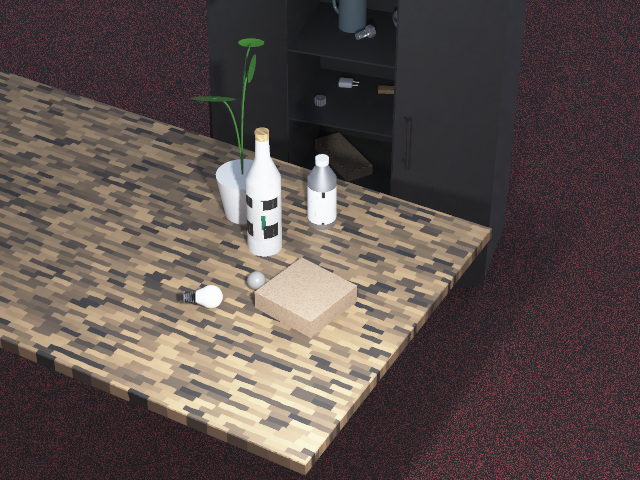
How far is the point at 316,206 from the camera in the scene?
3.19 metres

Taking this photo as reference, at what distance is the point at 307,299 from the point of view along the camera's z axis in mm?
2957

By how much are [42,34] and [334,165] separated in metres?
1.66

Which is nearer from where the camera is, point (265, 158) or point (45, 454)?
point (265, 158)

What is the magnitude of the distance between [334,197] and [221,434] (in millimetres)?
691

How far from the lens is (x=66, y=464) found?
3.63 metres

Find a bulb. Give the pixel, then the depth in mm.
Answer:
(205, 296), 2973 mm

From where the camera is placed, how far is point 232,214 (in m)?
3.23

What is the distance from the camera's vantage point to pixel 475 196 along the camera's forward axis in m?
4.00

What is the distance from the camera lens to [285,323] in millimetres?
2960

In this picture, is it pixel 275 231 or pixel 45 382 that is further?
pixel 45 382

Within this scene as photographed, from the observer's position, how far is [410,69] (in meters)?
3.69

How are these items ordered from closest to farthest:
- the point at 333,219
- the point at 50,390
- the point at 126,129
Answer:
the point at 333,219 → the point at 126,129 → the point at 50,390

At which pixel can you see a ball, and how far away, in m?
[256, 280], 3.026 m

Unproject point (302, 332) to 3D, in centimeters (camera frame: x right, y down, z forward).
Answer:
(-3.6, 18.9, 293.7)

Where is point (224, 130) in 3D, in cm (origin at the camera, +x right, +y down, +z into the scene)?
(-25.8, -29.6, 387.4)

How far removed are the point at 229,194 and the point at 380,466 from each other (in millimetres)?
883

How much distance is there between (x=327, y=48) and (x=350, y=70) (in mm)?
335

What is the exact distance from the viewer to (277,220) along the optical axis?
3.10m
